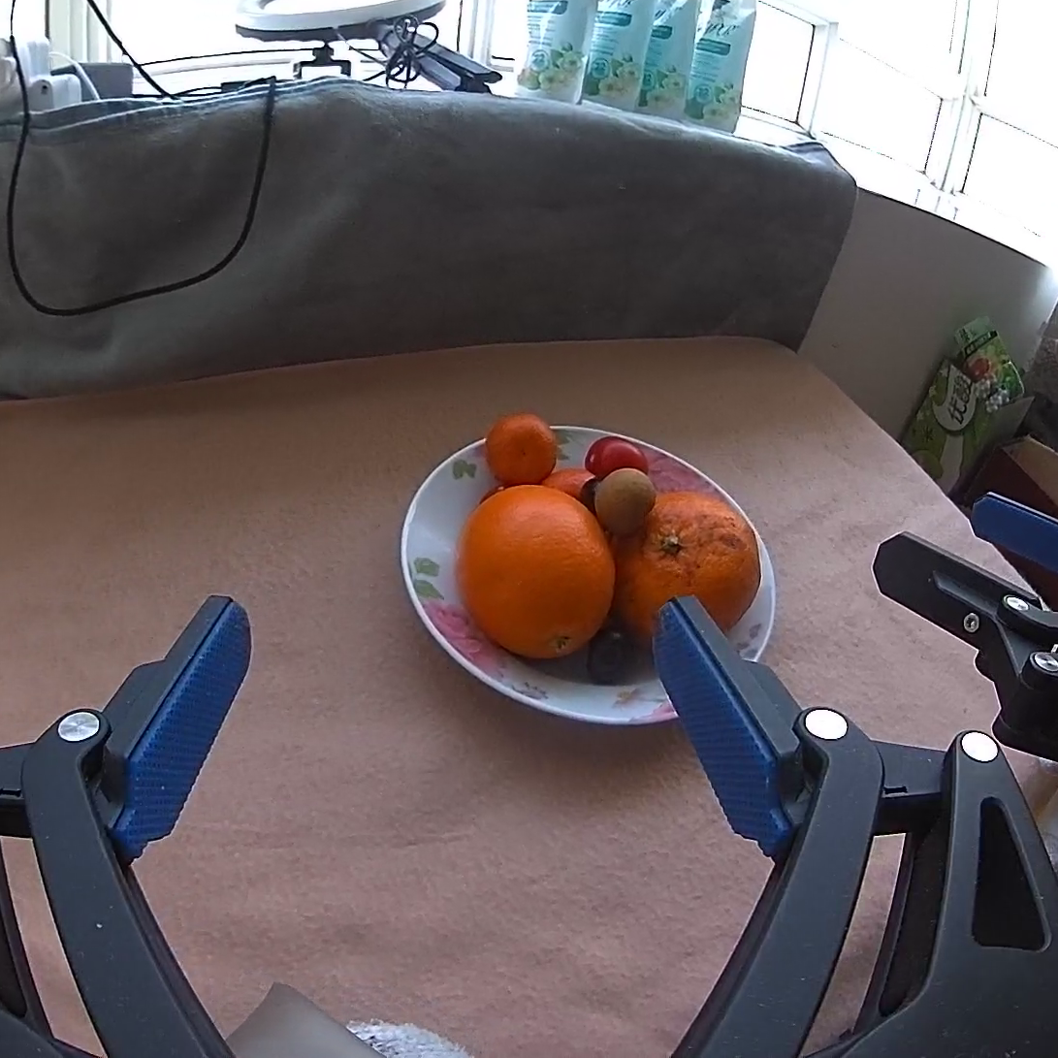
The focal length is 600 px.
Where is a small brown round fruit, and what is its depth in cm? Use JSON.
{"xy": [622, 499], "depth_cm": 23.9}
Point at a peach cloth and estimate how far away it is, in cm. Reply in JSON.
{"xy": [406, 846], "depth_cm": 17.9}
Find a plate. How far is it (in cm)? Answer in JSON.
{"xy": [558, 688], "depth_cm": 22.1}
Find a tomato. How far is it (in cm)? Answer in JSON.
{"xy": [611, 451], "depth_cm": 30.5}
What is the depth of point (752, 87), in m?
1.124
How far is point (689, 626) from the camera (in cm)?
10.2
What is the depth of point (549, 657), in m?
0.230
